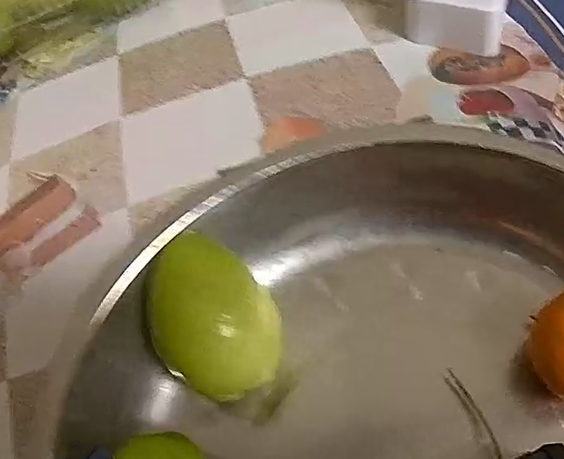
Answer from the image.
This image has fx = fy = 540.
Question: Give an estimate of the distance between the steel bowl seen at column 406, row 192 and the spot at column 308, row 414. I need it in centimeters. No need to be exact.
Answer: 9 centimetres

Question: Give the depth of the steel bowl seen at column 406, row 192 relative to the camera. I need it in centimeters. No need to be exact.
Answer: 19 centimetres

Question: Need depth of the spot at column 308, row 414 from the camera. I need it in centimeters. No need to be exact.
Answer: 17 centimetres

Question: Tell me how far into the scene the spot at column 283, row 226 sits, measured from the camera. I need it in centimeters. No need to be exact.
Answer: 19 centimetres

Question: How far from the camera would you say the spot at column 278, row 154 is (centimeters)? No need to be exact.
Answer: 19 centimetres

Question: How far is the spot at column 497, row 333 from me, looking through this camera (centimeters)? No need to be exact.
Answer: 17 centimetres

